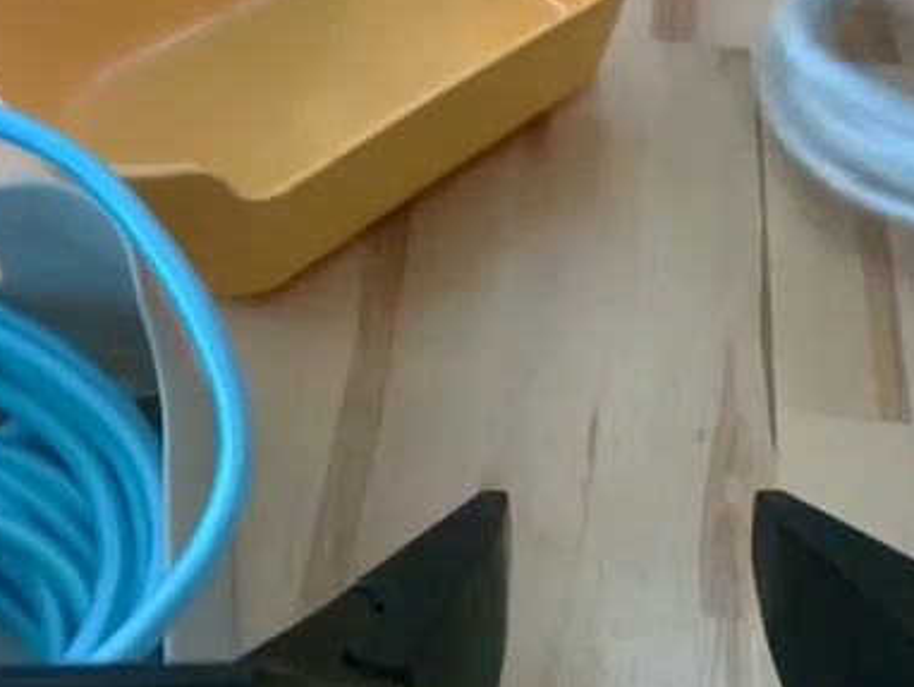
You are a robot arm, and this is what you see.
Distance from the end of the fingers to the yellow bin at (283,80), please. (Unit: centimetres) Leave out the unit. 25.8
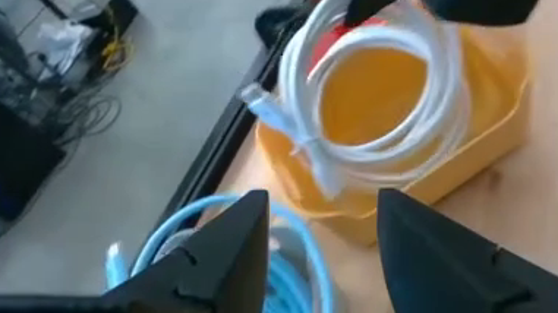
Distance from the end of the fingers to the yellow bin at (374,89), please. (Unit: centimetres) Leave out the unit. 35.2
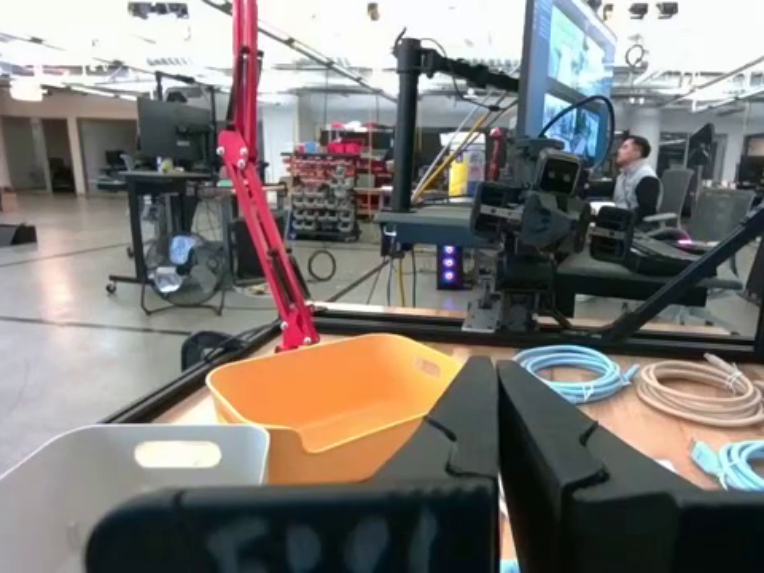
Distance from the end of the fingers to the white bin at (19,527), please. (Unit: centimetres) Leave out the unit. 33.9
